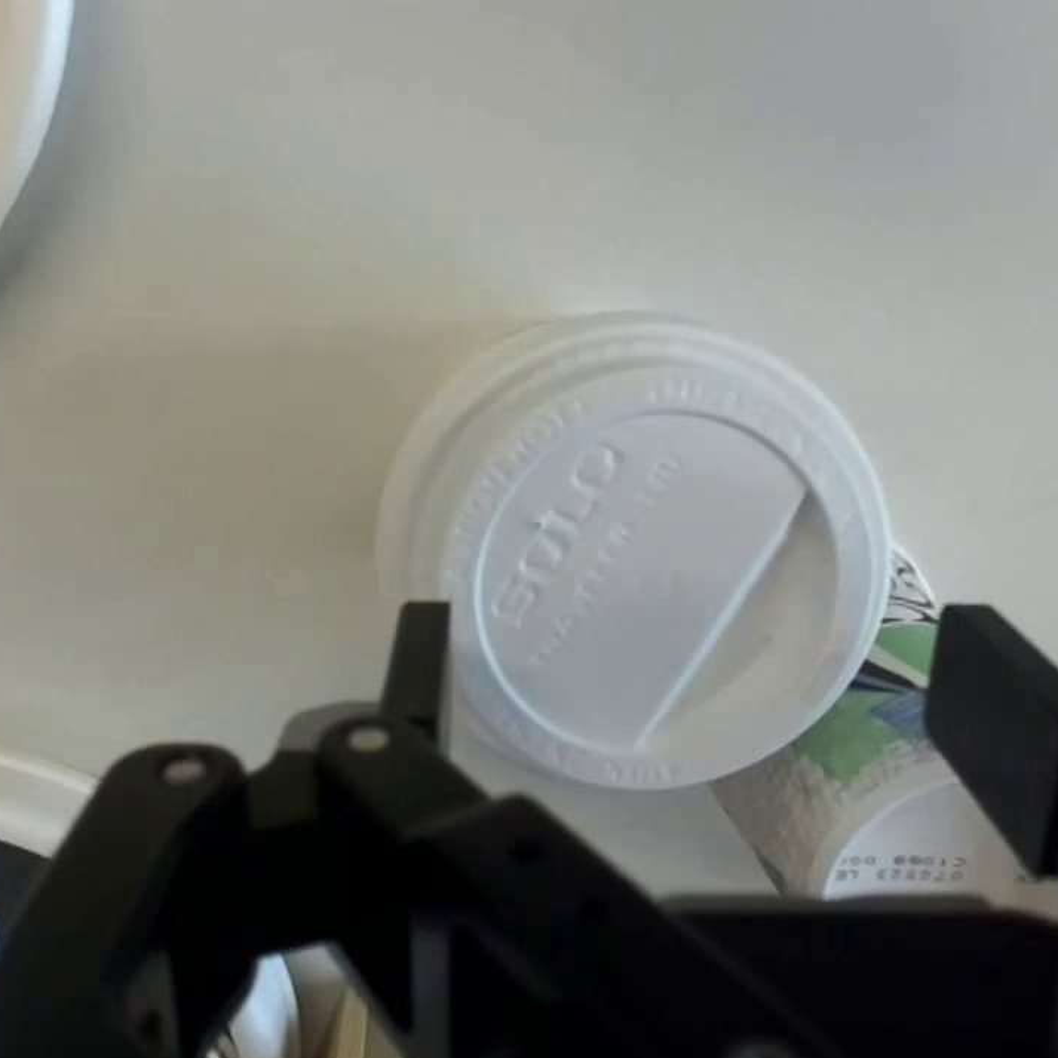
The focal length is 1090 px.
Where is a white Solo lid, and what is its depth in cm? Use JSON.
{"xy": [634, 509], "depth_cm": 18.2}
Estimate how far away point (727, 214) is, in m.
0.290
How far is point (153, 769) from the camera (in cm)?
11.1
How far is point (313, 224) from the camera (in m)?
0.286
